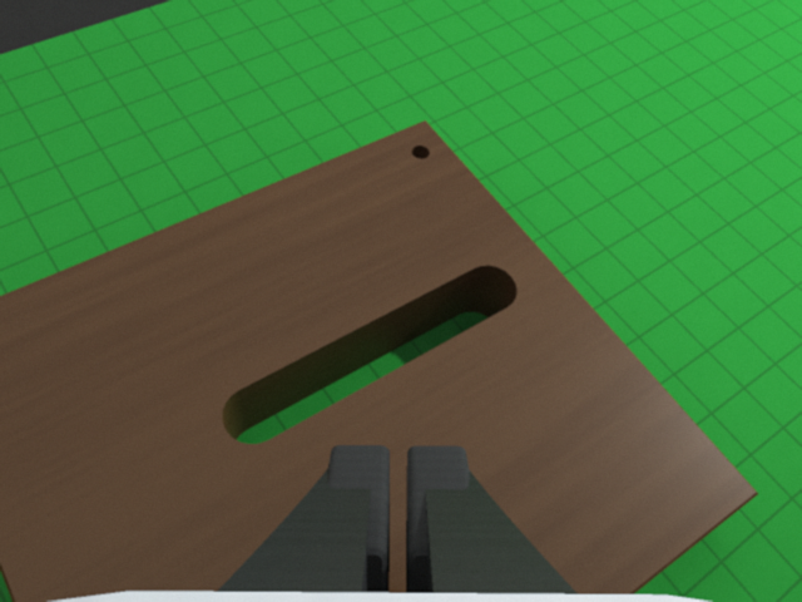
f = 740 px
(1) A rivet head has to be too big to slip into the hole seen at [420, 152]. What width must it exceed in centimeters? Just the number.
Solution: 0.4
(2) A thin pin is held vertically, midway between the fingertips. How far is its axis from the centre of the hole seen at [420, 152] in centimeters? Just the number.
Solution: 9.2
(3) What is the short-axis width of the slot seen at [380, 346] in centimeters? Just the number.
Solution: 1.1
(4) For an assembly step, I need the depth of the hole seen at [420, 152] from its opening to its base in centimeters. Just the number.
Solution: 0.4
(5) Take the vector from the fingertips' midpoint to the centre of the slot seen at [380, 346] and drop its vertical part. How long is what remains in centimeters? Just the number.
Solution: 4.0
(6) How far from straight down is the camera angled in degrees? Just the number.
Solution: 33
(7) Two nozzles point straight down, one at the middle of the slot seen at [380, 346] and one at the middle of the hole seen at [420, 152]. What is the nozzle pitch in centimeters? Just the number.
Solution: 5.3
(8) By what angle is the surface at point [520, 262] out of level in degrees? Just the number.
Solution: 0
